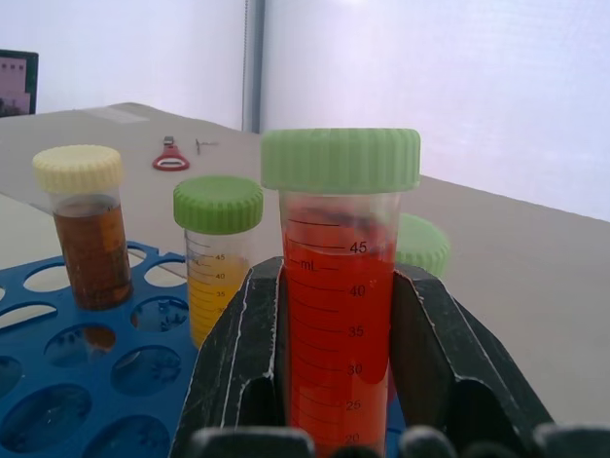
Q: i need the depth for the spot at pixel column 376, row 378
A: approximately 89 mm
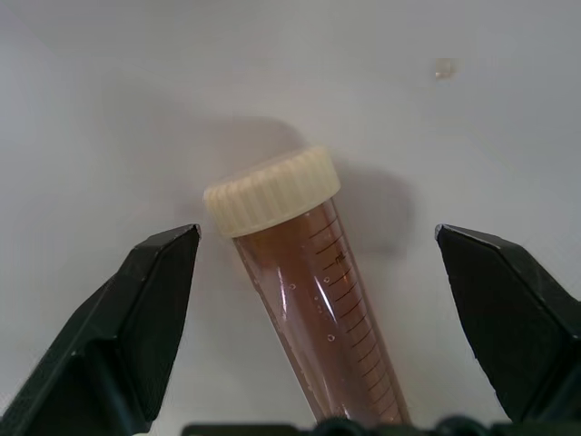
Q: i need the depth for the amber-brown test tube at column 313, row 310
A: approximately 99 mm
